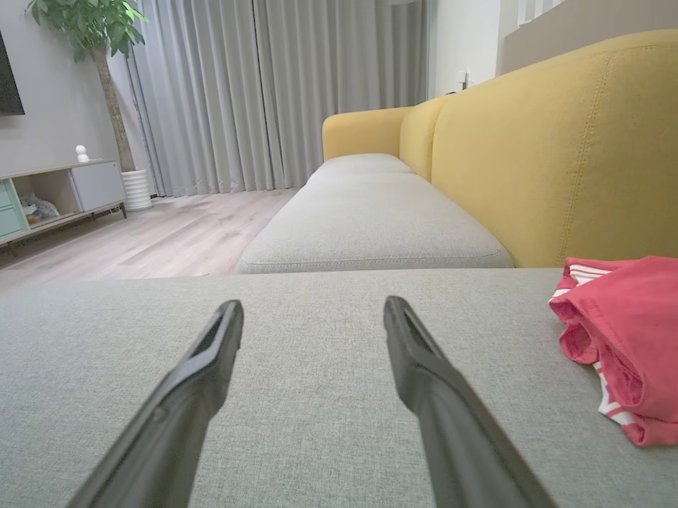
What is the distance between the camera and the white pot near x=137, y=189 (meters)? 3.131 m
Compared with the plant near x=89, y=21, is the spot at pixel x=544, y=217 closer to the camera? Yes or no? yes
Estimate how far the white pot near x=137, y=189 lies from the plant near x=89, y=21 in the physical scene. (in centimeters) 133.6 cm
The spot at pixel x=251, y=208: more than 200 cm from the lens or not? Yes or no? yes
